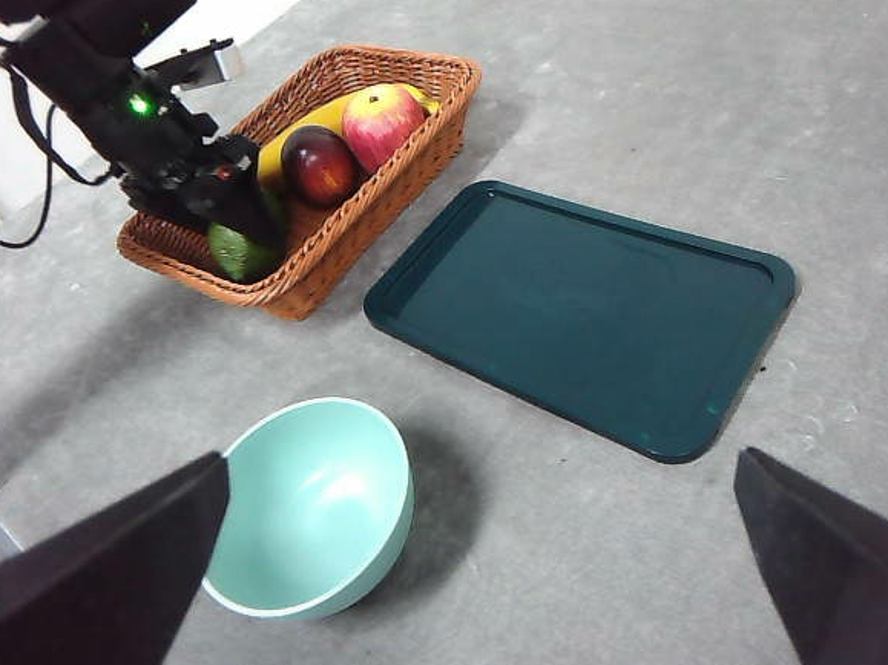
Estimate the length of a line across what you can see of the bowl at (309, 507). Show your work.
Real size ≈ 11.6 cm
Opposite edges: (296, 618), (334, 397)
Size in pixels = √((334 − 296)² + (618 − 397)²) = 224 px
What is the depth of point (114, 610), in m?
0.091
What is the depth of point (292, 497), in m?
0.409
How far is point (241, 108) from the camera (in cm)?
77.2
